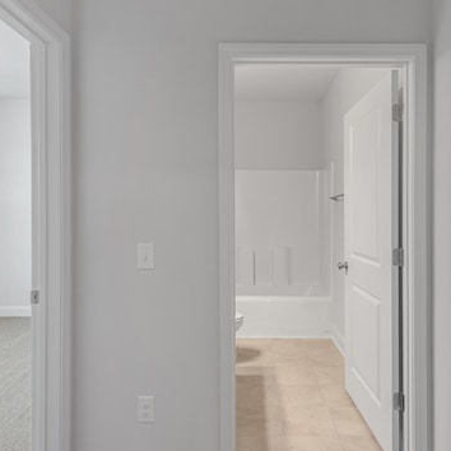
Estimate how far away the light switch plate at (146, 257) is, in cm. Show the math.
Edge pixels: (145, 242), (145, 269)
Physical size ≈ 12.7 cm
Apparent size = 269 - 242 = 27 px
Focal length ≈ 500 px
Depth = focal length × physical size / apparent size = 500 × 12.7 / 27 = 235.2 cm
